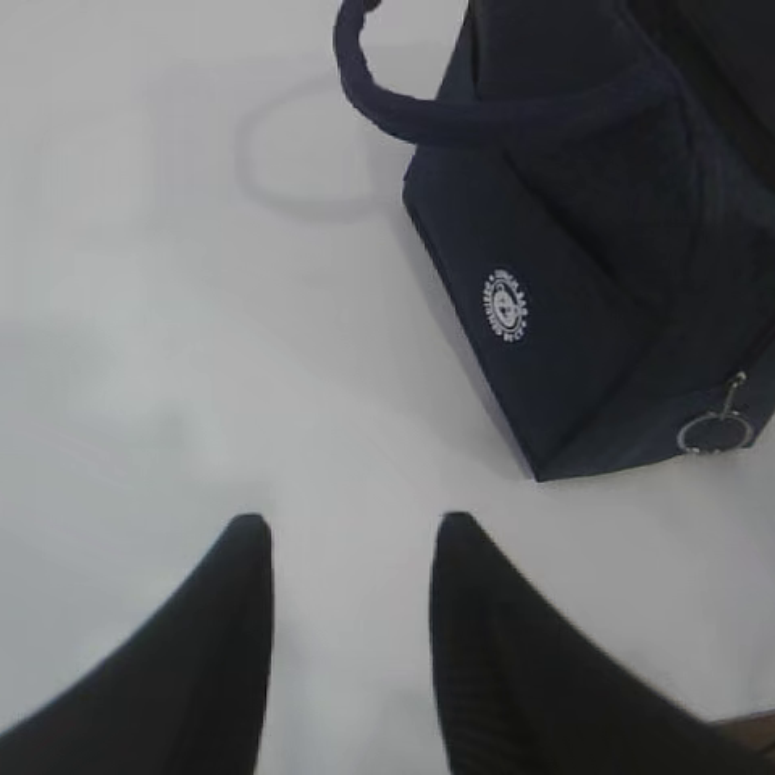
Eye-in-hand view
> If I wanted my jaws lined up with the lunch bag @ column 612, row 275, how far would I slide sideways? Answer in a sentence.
The sideways correction needed to align the end effector with the lunch bag @ column 612, row 275 is 10.7 centimetres right.
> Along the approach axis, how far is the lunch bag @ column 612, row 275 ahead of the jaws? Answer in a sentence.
To be level with the lunch bag @ column 612, row 275, the gripper must still advance 21.2 centimetres.
